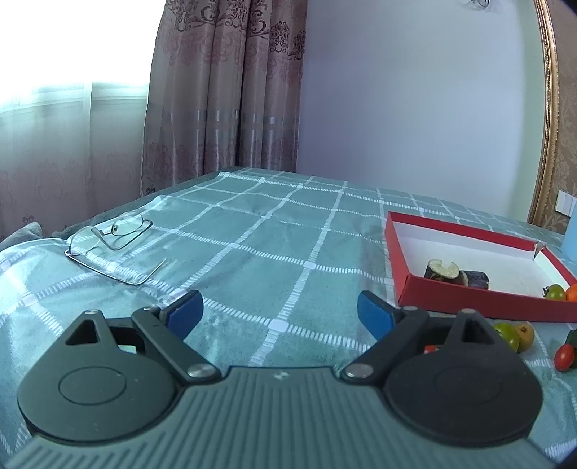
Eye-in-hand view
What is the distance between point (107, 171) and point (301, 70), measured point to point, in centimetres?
Approximately 105.7 centimetres.

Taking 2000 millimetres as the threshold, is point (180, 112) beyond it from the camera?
Nope.

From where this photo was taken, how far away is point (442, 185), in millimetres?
Approximately 1059 millimetres.

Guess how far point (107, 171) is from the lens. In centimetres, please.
Approximately 74.1 centimetres.

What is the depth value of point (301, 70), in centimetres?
Approximately 123.7 centimetres.

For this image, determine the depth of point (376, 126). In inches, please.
Approximately 45.4 inches.

